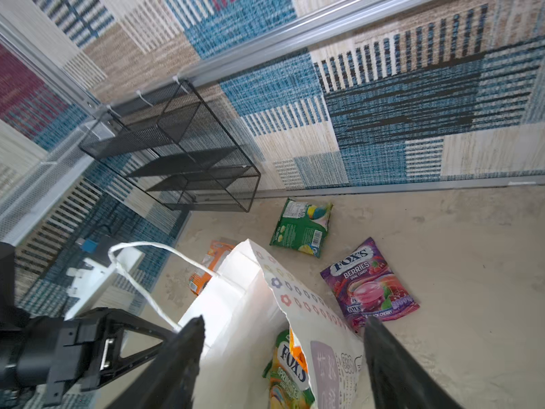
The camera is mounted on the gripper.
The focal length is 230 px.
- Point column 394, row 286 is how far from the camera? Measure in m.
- about 0.413m
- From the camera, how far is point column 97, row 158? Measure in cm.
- about 60.7cm
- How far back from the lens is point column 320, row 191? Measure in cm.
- about 66.8cm
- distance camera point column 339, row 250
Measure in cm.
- about 52.9cm
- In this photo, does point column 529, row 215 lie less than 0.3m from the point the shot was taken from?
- no
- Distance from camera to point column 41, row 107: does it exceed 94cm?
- no
